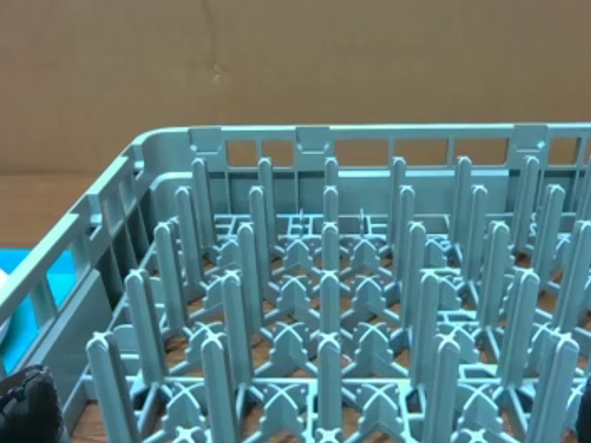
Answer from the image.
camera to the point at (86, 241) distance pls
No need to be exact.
0.35 m
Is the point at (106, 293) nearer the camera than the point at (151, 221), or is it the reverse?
the point at (106, 293)
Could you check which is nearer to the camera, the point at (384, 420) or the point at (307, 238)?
the point at (384, 420)
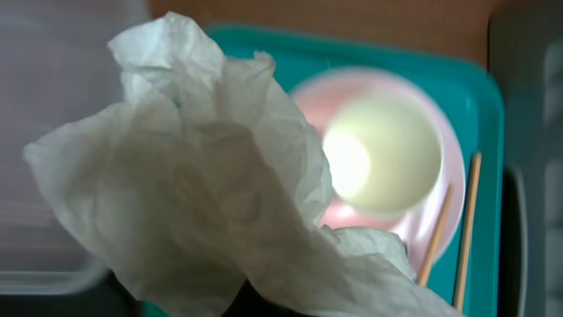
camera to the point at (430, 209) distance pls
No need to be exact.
0.26 m
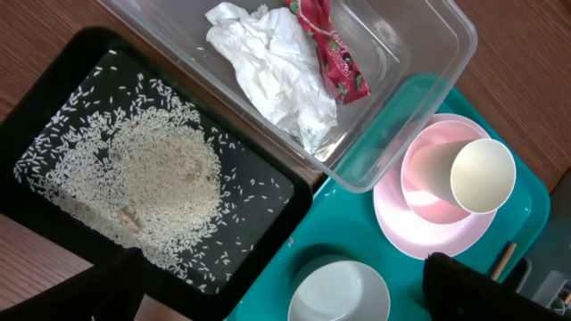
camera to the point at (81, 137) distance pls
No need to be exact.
0.29 m
